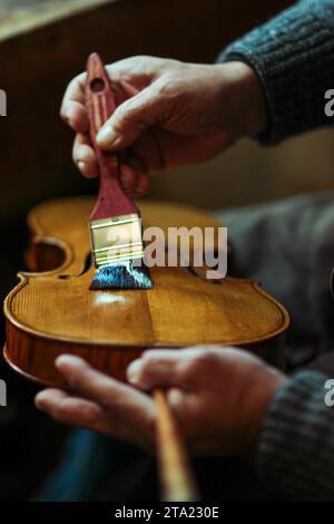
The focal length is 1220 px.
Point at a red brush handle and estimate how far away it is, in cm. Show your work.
Position in the image: (106, 159)
Edge pixels: (95, 52), (113, 215)
Apparent size = √((113 − 95)² + (215 − 52)²) = 164 px
Real size ≈ 13.8 cm
Depth = focal length × real size ÷ apparent size = 1220 × 13.8 ÷ 164 = 102.7 cm
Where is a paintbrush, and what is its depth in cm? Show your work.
Position in the image: (113, 200)
Edge pixels: (95, 52), (124, 287)
Apparent size = √((124 − 95)² + (287 − 52)²) = 237 px
Real size ≈ 18.4 cm
Depth = focal length × real size ÷ apparent size = 1220 × 18.4 ÷ 237 = 94.7 cm
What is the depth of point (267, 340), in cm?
81.9
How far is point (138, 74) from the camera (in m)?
1.068
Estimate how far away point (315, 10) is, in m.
1.092
